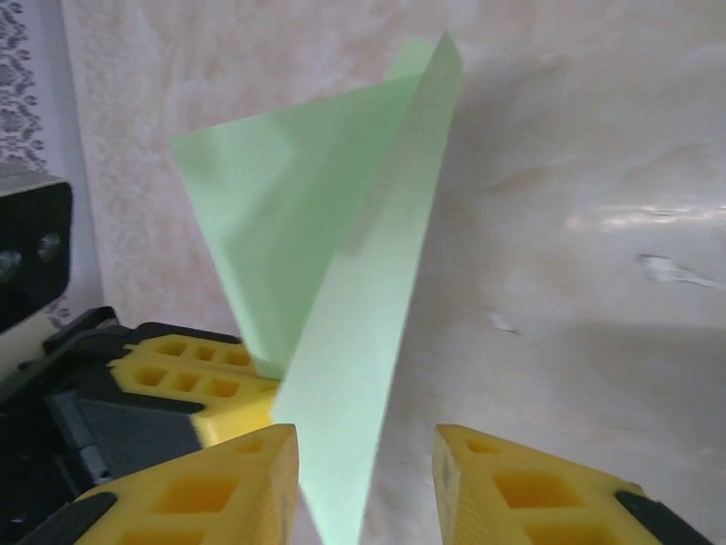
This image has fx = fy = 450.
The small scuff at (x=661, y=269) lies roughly 87 mm from the fingertips.
